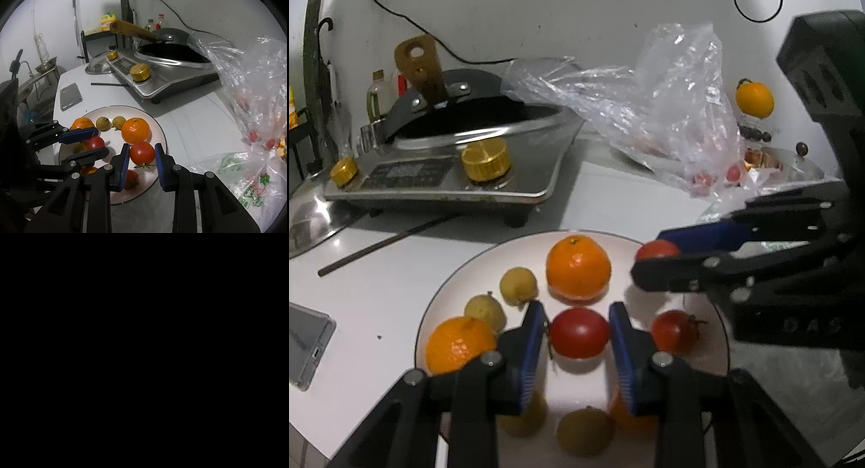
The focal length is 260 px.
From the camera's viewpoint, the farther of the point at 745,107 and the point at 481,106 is the point at 745,107.
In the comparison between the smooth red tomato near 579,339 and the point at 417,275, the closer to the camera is the smooth red tomato near 579,339.
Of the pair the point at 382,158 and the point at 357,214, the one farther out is the point at 357,214.
